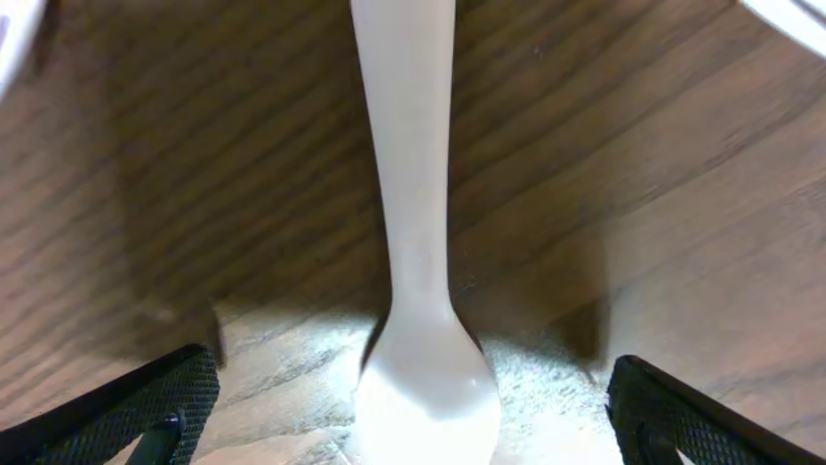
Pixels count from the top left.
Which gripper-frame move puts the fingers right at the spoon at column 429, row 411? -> Right: 0.5 centimeters / down: 1.4 centimeters / forward: 0.5 centimeters
